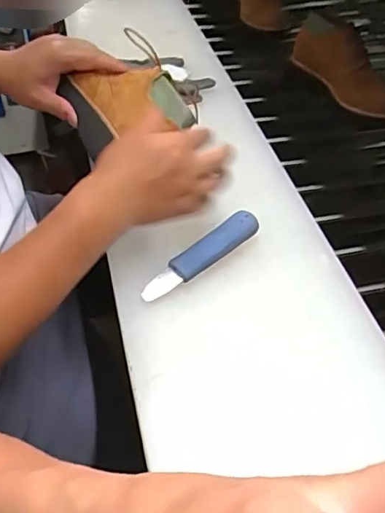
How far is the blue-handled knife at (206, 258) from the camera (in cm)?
54.7
